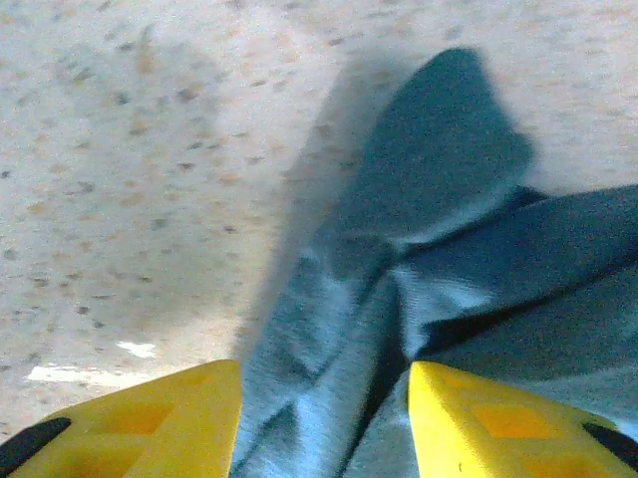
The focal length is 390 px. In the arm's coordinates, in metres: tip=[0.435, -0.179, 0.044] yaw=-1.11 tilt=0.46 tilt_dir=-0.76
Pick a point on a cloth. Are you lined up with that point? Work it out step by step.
Cloth: at (442, 263)
Going straight down, the gripper lands at: (294, 338)
Error right in the image ≈ 0.034 m
Error up in the image ≈ 0.023 m
Image right, in the arm's axes = (cos(yaw), sin(yaw)) = (cos(-1.11), sin(-1.11)) = (0.445, -0.896)
Image up, in the arm's axes = (-sin(yaw), cos(yaw)) = (0.896, 0.445)
Move = error right × image right + error up × image up = 0.034 × (0.445, -0.896) + 0.023 × (0.896, 0.445) = (0.036, -0.020) m
Goal = tip + move = (0.435, -0.179) + (0.036, -0.020) = (0.471, -0.199) m
Length of the move = √(0.036² + (-0.020)²) = 0.041 m
Lined up (within 0.02 m)? 0.041 ≥ 0.02, so no
